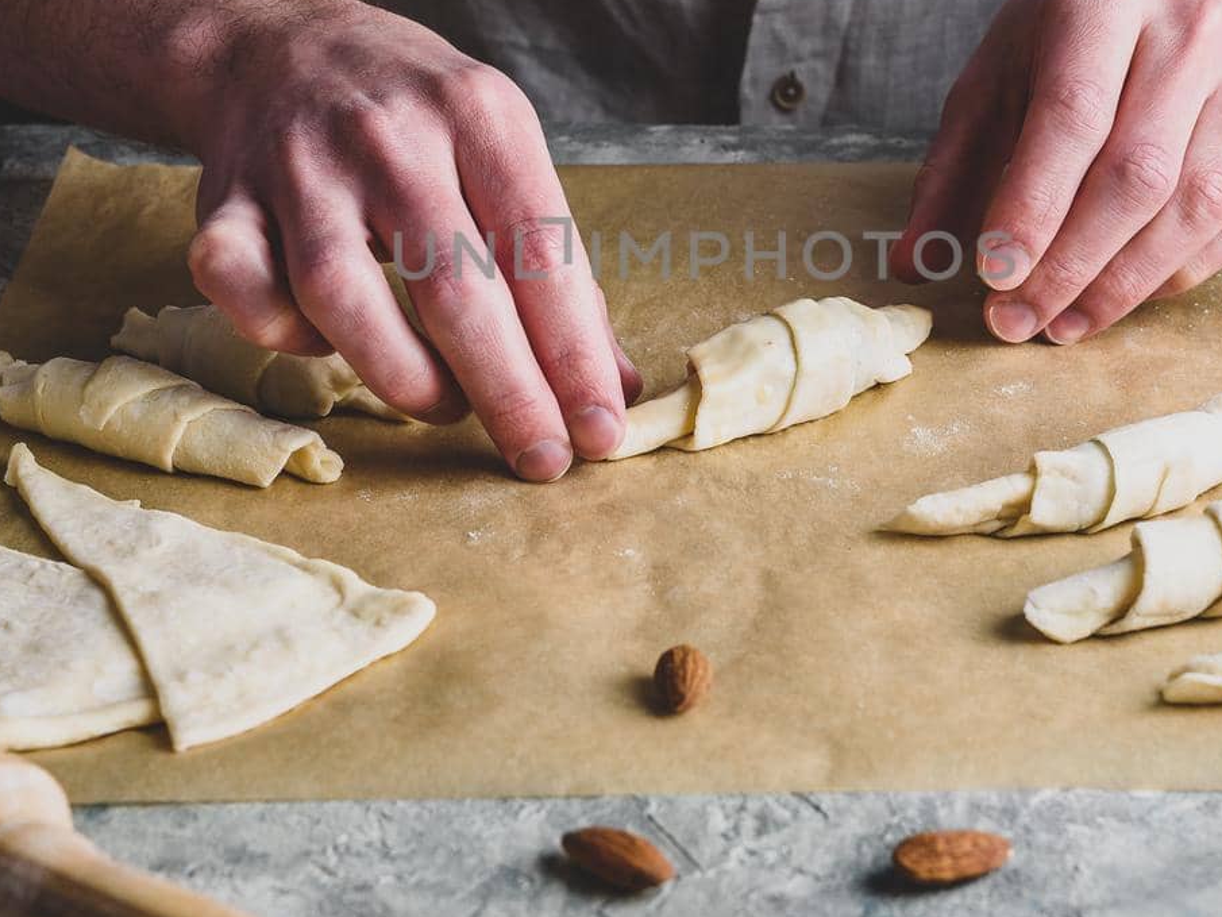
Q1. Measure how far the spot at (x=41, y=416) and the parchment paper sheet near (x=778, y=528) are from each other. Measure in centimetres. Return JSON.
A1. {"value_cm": 20.9}

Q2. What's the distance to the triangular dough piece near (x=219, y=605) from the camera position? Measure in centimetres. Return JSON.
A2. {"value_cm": 69.9}

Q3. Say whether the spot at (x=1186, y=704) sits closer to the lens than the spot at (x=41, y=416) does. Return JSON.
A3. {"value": true}

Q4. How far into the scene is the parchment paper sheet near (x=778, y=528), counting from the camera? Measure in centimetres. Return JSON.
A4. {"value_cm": 74.8}

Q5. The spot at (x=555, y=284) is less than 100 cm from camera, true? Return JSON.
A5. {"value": true}

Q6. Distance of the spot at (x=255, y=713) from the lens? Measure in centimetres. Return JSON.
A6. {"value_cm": 66.9}

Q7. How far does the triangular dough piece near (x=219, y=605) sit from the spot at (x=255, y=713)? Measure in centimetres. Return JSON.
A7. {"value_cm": 3.9}

